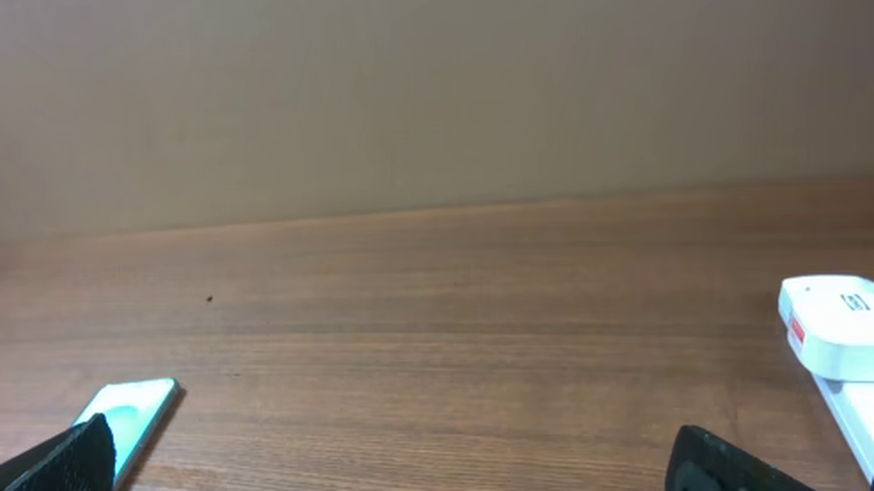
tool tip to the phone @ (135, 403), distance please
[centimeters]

38.3 cm

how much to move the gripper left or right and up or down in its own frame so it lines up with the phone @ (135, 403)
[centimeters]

left by 18.9 cm and down by 21.0 cm

